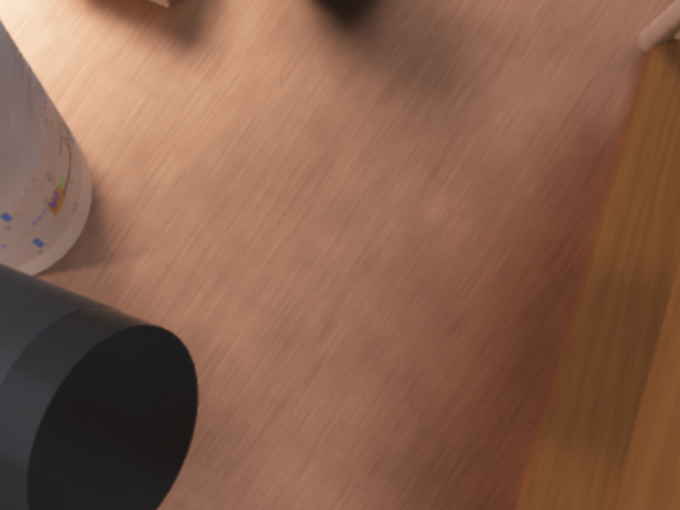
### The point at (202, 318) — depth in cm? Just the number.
65.3

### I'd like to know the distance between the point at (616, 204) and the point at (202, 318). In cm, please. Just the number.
20.6

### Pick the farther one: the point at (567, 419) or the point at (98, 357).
point at (567, 419)

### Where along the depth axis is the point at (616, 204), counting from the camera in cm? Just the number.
65.8

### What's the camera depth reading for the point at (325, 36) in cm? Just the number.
67.2

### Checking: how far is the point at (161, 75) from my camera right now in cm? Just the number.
66.4

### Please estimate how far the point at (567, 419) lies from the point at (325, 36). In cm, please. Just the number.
21.8

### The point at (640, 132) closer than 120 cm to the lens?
yep

